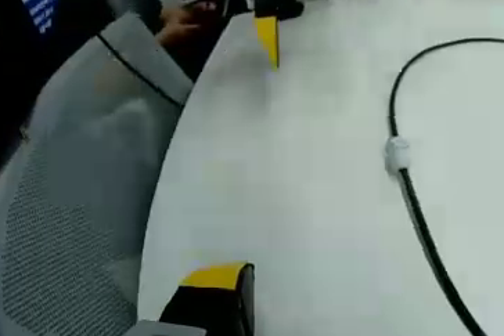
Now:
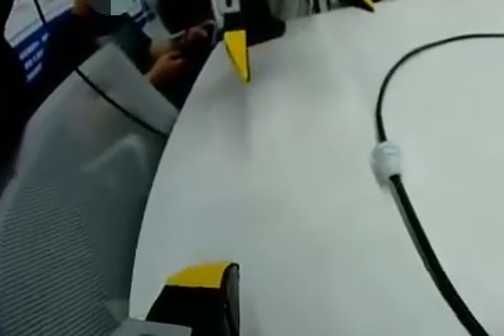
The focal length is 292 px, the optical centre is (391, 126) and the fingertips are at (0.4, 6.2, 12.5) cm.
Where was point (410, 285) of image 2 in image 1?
[412, 278]
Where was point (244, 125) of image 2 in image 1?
[262, 102]
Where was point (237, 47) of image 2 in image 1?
[267, 34]
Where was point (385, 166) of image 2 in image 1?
[395, 159]
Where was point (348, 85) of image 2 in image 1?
[362, 75]
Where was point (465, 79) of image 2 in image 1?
[475, 79]
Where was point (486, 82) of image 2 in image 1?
[494, 83]
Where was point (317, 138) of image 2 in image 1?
[333, 122]
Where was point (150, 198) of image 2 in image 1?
[163, 170]
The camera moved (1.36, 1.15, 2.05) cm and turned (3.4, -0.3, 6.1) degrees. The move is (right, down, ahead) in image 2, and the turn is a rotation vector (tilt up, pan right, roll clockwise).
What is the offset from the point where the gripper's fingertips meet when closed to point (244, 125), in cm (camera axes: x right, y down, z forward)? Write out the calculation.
Same point in image 1: (262, 102)
Lens distortion: too large to triangulate
Depth by eye ~ 30.3 cm
Right of the camera ~ -16.8 cm
Down from the camera ~ -0.1 cm
Offset = (right, down, depth) - fingertips = (-16.8, -0.1, 30.3) - (0.4, 6.2, 12.5) = (-17.2, -6.3, 17.8) cm
Would the fingertips close on that exact spot? no
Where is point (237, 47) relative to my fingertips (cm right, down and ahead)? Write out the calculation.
Same point in image 1: (267, 34)
Lens distortion: too large to triangulate
Depth by eye ~ 23.1 cm
Right of the camera ~ -13.9 cm
Down from the camera ~ -7.1 cm
Offset = (right, down, depth) - fingertips = (-13.9, -7.1, 23.1) - (0.4, 6.2, 12.5) = (-14.3, -13.3, 10.6) cm
Would the fingertips close on that exact spot? no
